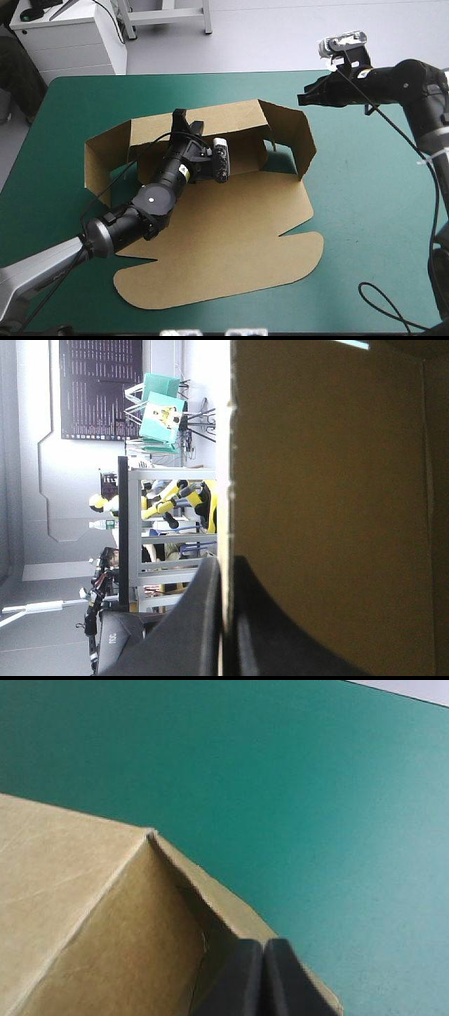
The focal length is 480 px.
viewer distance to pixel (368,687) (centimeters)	50.4
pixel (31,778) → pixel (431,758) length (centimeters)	41.3
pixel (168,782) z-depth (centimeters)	50.0
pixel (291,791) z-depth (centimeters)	46.0
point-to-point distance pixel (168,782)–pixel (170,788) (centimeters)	0.8
